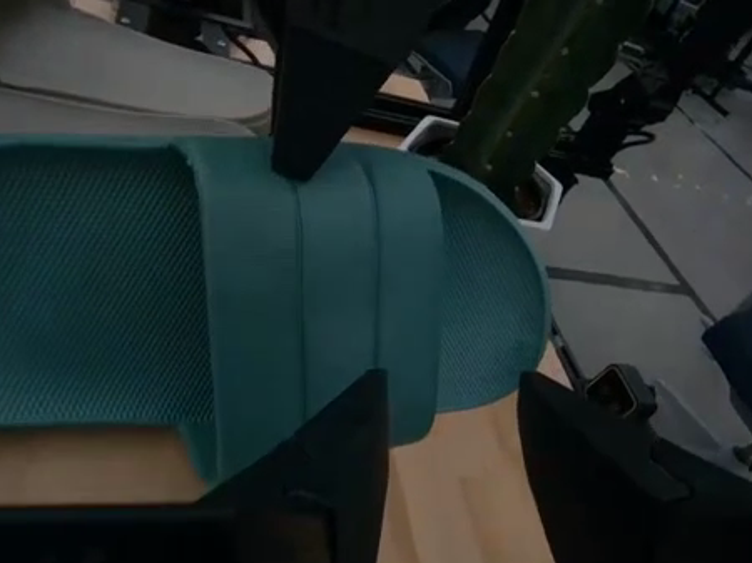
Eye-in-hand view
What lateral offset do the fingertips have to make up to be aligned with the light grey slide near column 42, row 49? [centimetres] 19.5 centimetres left
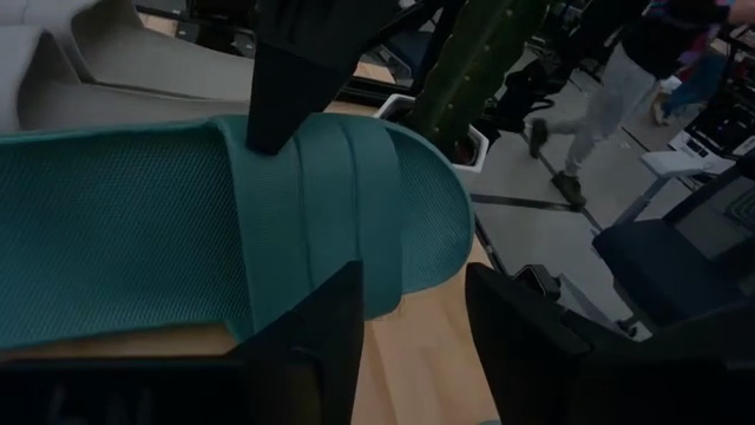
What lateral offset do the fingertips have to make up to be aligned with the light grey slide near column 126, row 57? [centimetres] 19.7 centimetres left
